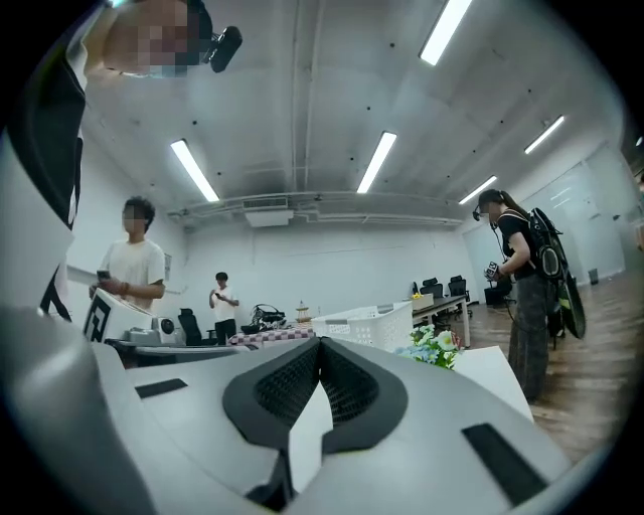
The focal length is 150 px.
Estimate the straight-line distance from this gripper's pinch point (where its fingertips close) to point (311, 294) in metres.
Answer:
3.171

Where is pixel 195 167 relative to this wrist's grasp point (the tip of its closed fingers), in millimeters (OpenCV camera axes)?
(-1621, -1252, 1336)

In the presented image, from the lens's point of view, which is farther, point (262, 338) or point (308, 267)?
point (308, 267)

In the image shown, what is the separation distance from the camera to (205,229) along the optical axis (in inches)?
124.98

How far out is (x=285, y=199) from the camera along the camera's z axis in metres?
2.723

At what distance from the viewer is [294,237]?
3.456 metres

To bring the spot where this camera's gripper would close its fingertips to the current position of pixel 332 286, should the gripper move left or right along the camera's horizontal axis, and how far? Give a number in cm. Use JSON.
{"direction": "right", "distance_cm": 24.9}

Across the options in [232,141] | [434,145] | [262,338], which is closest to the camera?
[262,338]

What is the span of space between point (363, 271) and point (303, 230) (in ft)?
5.629

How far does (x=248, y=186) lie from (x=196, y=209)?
1.234 m

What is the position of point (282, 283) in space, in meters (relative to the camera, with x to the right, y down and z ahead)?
(-0.841, 0.497, 3.166)

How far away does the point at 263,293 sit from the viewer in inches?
120.12

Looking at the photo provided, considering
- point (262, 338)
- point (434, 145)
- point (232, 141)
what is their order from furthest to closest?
1. point (434, 145)
2. point (232, 141)
3. point (262, 338)

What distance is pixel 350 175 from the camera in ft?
10.316

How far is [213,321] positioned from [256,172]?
124.21 inches

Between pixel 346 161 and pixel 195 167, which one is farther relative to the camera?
pixel 346 161

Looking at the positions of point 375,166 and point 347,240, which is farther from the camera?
point 347,240

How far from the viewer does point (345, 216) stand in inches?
124.80

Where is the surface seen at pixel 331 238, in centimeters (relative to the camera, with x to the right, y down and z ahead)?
(23.8, -50.4, 358.9)

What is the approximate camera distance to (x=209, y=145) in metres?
1.684

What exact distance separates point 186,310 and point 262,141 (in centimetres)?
342.8

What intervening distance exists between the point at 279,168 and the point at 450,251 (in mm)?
5346

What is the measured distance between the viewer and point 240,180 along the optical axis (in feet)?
8.366

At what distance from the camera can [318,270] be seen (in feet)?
10.995

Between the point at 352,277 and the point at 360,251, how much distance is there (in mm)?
664

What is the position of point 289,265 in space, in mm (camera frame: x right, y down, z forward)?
(-709, 112, 3282)

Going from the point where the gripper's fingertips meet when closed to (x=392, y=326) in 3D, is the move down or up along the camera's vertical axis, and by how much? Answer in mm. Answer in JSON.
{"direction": "down", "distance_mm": 132}
